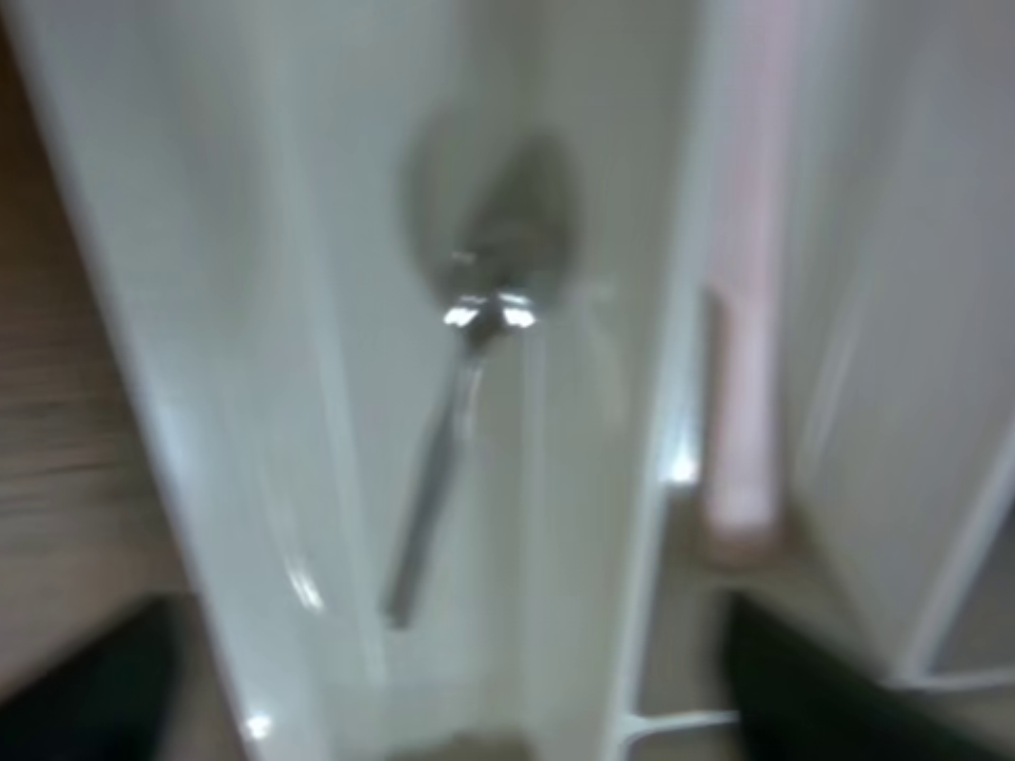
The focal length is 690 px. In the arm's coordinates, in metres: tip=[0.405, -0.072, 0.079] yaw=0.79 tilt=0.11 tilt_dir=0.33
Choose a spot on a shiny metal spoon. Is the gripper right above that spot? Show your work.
Shiny metal spoon: at (502, 275)
Going straight down, the gripper lands at: (417, 347)
Error right in the image ≈ 0.021 m
Error up in the image ≈ 0.019 m
Image right, in the arm's axes = (cos(yaw), sin(yaw)) = (cos(0.79), sin(0.79)) = (0.704, 0.710)
Image up, in the arm's axes = (-sin(yaw), cos(yaw)) = (-0.710, 0.704)
Move = error right * image right + error up * image up = 0.021 * (0.704, 0.710) + 0.019 * (-0.710, 0.704) = (0.001, 0.028) m
Goal = tip + move = (0.405, -0.072) + (0.001, 0.028) = (0.406, -0.044) m
Length of the move = sqrt(0.001^2 + 0.028^2) = 0.028 m
Lined up (within 0.02 m)? 0.028 >= 0.02, so no
